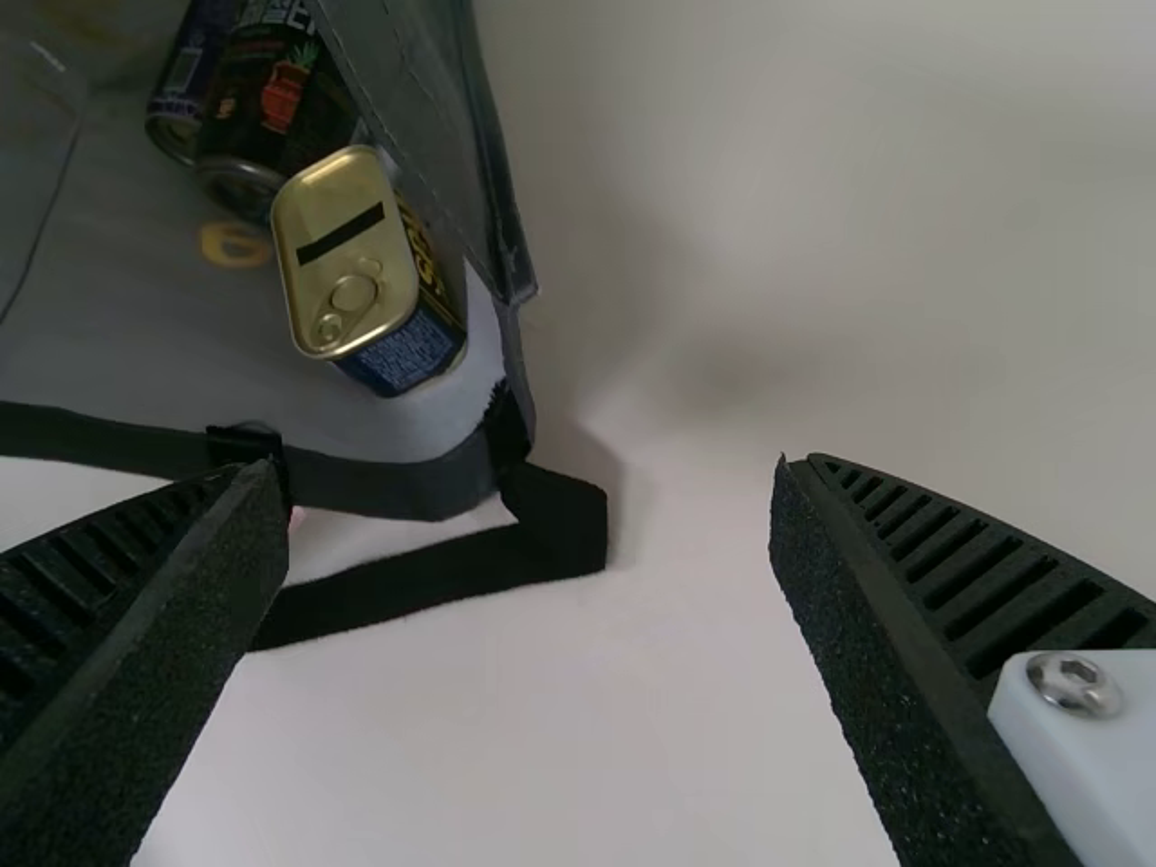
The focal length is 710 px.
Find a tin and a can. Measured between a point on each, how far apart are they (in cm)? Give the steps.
Tin: at (367, 298), depth ~ 27.3 cm
Can: at (279, 107), depth ~ 31.5 cm
Gap across the image ~ 10.8 cm
Depth gap = 31.5 - 27.3 = 4.2 cm
Total distance = sqrt(gap across the image**2 + depth gap**2) = sqrt(10.8**2 + 4.2**2) = 11.6 cm
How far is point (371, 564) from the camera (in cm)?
28.9
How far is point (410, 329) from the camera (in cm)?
27.1
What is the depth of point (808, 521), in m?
0.10
